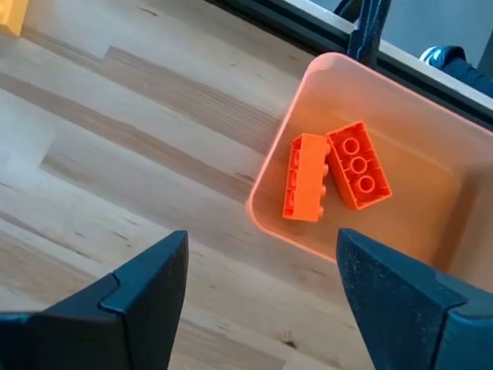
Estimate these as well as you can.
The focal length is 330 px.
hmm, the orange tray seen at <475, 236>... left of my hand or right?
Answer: Right.
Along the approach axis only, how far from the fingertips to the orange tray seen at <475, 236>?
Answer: 14 cm.
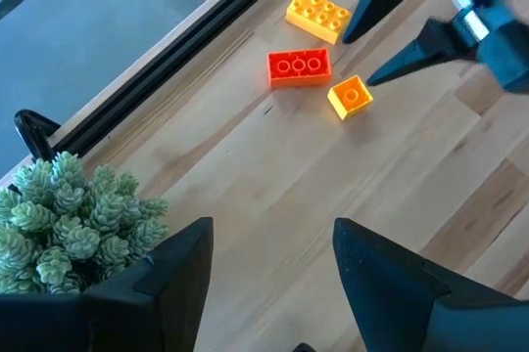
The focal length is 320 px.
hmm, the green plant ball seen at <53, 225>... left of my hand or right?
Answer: Left.
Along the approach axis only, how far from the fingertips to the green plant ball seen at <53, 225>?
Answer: 9 cm.
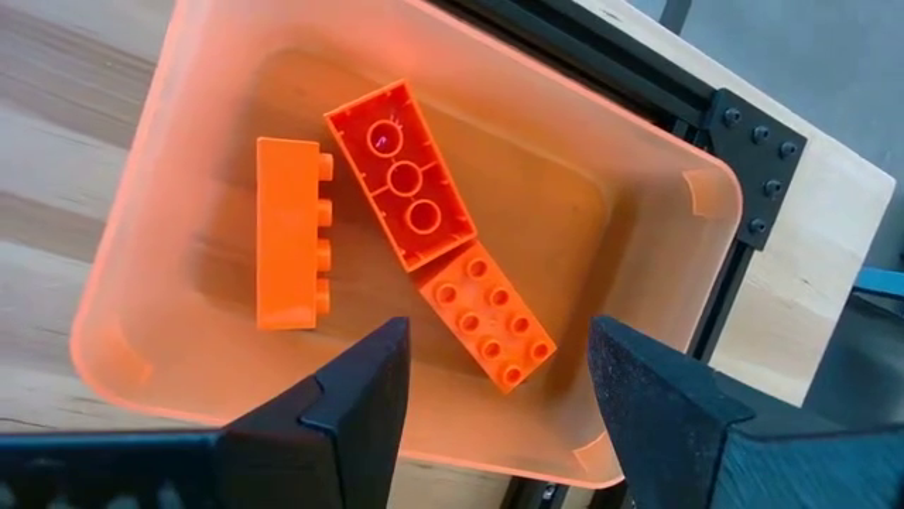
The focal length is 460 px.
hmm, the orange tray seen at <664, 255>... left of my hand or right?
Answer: Right.
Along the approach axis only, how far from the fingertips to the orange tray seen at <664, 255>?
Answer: 9 cm.
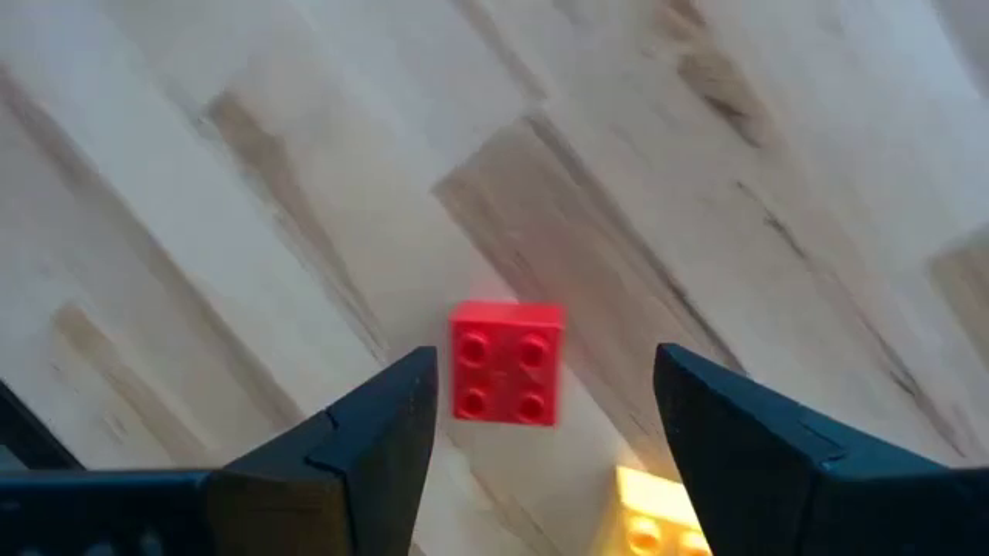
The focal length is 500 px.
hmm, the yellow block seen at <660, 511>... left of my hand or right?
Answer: Right.
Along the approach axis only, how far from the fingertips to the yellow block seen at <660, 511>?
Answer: 2 cm.
